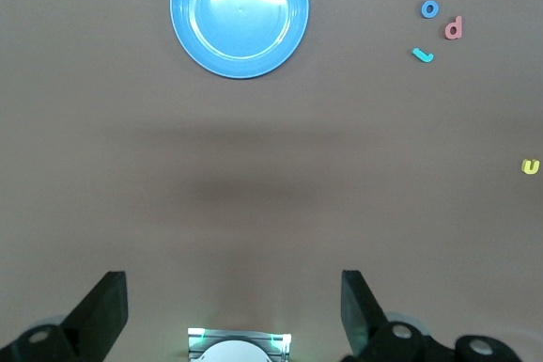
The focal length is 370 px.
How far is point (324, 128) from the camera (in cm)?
58.7
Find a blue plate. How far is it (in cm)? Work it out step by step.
Position in the image: (240, 5)
Endpoints: (170, 5), (308, 5)
Size in pixels = 308 - 170 = 138 px
Actual size ≈ 19.7 cm
Depth = focal length × actual size / size in pixels = 370 × 19.7 / 138 = 52.8 cm
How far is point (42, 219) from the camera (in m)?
0.62
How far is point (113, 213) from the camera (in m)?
0.62
